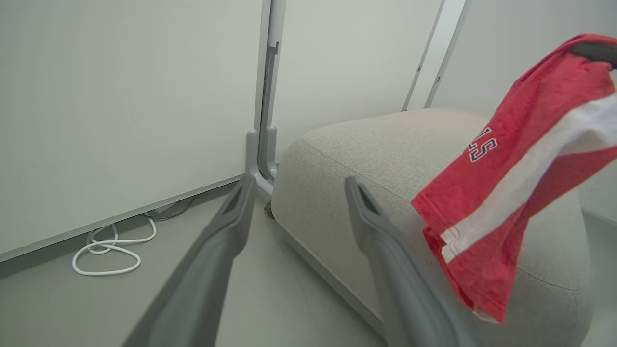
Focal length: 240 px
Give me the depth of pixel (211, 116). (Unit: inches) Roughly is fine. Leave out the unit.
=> 25
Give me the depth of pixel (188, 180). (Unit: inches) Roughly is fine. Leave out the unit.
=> 26
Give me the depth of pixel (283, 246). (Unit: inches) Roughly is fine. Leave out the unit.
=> 26
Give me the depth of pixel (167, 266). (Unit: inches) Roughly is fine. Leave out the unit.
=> 22
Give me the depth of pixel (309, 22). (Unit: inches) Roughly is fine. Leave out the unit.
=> 28
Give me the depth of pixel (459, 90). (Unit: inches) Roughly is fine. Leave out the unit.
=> 49
